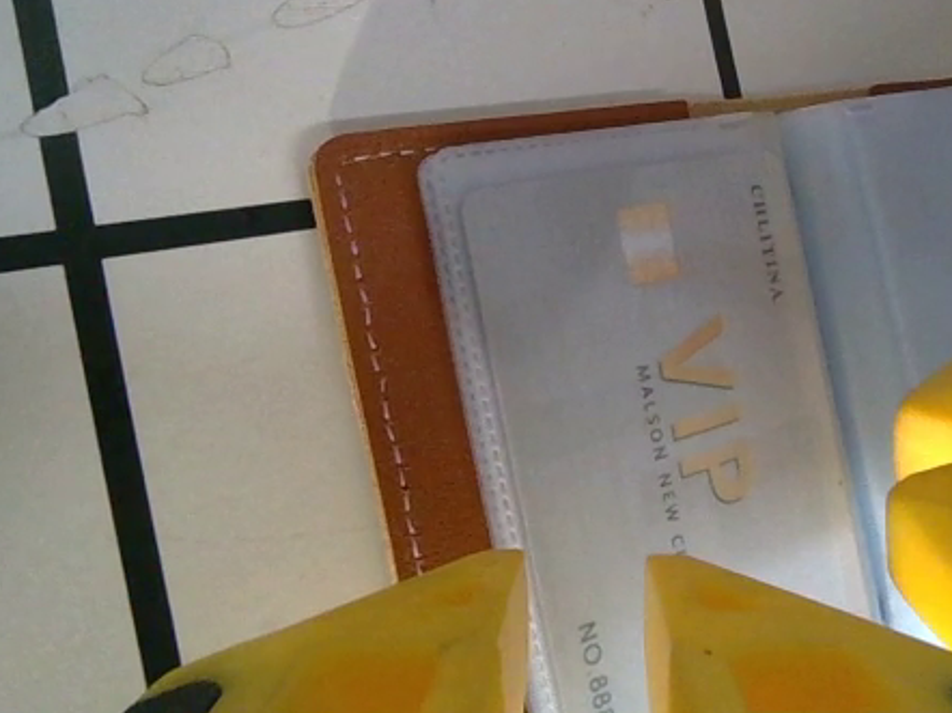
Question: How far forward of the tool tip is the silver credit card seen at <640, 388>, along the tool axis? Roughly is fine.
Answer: 3 cm

